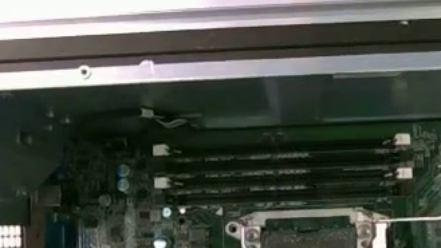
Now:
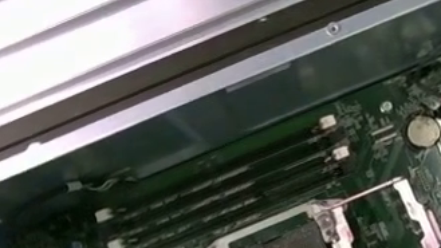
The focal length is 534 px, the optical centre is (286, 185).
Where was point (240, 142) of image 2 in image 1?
[311, 129]
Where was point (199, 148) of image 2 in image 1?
[271, 120]
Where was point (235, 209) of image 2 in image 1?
[283, 190]
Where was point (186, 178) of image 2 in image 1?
[248, 144]
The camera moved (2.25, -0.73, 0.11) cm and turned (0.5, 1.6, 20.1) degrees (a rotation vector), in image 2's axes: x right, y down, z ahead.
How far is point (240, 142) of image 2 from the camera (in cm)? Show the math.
In image 1: (311, 129)
Lens distortion: small
Without the rotation = (311, 129) rotated by (-0.5, -1.6, -20.1) degrees = (276, 131)
Disparity in x = 276 - 240 = 36 px
Pixels from centre = 276 - 286 = -10 px
Depth = (focal length * move right - pixels from centre * move ahead) / disparity = (534 * 2.25 - (-10) * 0.11) / 36 = (1201.5 - (-1.1)) / 36 = 1202.6 / 36 = 33.4 cm
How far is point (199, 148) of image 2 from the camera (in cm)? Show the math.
In image 1: (271, 120)
Lens distortion: small
Without the rotation = (271, 120) rotated by (-0.5, -1.6, -20.1) degrees = (236, 136)
Disparity in x = 236 - 199 = 37 px
Pixels from centre = 236 - 286 = -50 px
Depth = (focal length * move right - pixels from centre * move ahead) / disparity = (534 * 2.25 - (-50) * 0.11) / 37 = (1201.5 - (-5.5)) / 37 = 1207 / 37 = 32.6 cm
